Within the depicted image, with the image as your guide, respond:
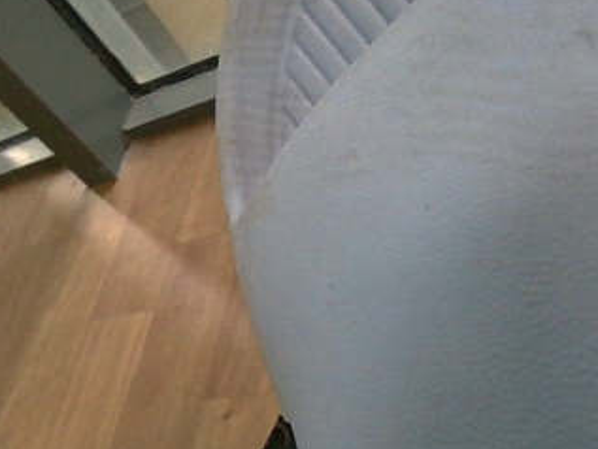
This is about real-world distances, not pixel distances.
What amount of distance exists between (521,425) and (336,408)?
1.8 cm

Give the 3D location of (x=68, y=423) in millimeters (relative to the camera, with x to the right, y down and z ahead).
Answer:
(-292, 252, 922)

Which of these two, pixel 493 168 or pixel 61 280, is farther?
pixel 61 280

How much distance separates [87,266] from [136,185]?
15.5cm

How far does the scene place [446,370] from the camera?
0.069 meters

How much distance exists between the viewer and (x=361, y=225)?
75mm

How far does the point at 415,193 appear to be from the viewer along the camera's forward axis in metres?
0.073

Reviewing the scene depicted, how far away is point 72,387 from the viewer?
962 millimetres

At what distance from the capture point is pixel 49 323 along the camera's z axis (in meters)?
1.072

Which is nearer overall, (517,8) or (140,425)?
(517,8)

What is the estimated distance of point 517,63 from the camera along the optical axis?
74 mm

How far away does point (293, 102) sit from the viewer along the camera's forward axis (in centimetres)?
10.4

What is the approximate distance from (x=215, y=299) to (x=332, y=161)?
2.830 ft

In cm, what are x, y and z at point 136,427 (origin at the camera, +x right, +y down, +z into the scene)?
(-19.0, 23.8, 85.7)

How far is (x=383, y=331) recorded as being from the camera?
0.236 ft

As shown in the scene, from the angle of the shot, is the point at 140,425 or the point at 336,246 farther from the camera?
the point at 140,425

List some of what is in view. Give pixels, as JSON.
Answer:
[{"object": "pale blue slide", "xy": [551, 297]}]
